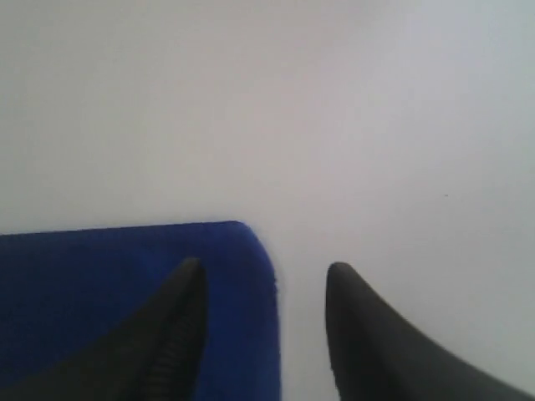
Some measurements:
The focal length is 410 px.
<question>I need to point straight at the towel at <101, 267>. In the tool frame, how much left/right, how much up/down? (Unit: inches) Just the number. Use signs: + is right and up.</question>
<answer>[-2.8, -1.0]</answer>
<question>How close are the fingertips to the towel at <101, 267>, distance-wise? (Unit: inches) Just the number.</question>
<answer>3.7</answer>
